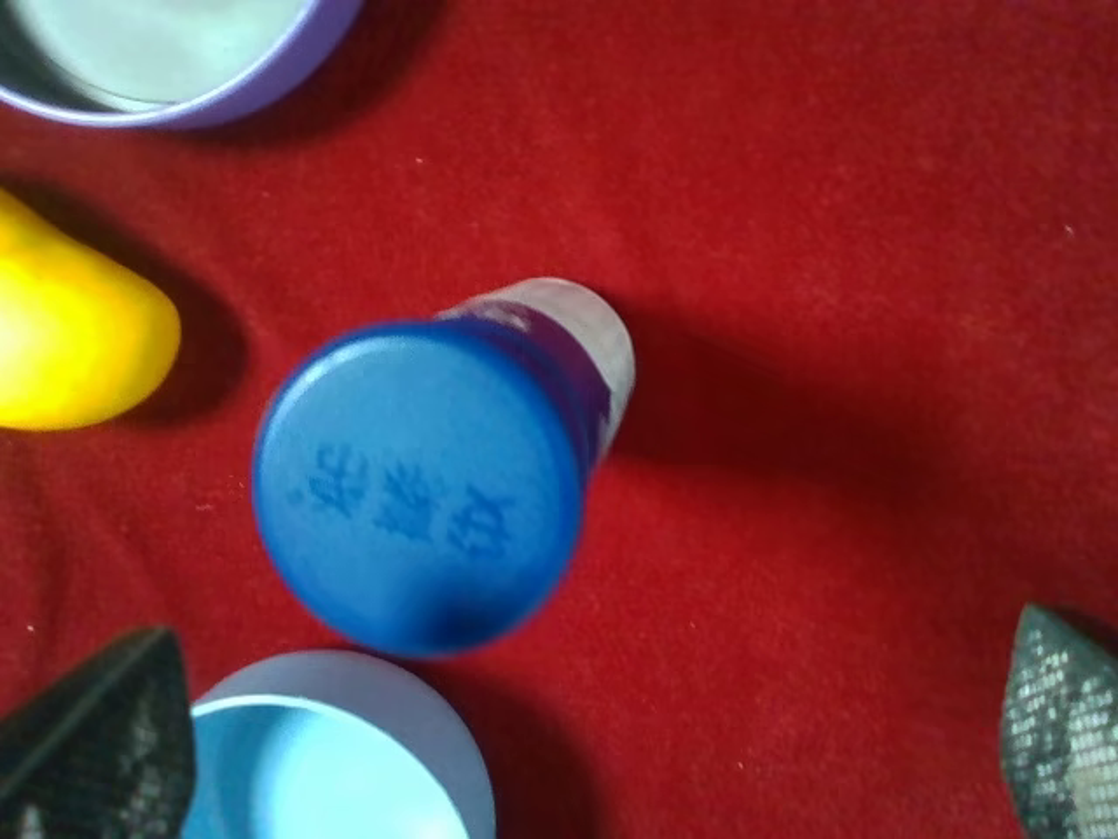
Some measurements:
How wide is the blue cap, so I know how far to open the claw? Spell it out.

Five centimetres.

